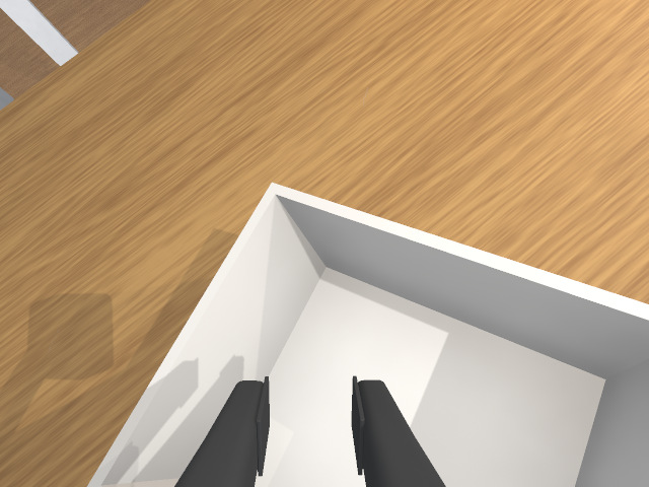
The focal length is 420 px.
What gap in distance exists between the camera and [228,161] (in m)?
0.296

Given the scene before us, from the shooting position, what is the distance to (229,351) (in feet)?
0.586

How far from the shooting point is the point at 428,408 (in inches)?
7.55

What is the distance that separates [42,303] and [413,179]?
25.9 cm

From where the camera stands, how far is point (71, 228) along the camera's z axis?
12.22 inches

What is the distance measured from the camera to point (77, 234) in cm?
30.6

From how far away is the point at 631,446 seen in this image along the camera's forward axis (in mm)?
126

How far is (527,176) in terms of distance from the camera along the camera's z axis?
0.231 meters

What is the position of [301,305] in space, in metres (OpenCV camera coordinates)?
(-0.012, 0.033, 0.226)

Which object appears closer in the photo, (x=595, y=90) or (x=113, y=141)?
(x=595, y=90)

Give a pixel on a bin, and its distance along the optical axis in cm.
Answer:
(416, 326), 20.9 cm

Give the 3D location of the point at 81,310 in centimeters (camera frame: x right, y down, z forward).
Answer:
(-15.8, 4.4, 27.5)

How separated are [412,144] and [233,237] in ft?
0.412

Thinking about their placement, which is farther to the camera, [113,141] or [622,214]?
[113,141]

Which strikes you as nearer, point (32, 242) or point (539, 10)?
point (539, 10)

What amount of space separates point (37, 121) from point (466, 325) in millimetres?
404

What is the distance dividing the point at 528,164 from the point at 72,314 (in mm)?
295

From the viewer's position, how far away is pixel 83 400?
246 millimetres
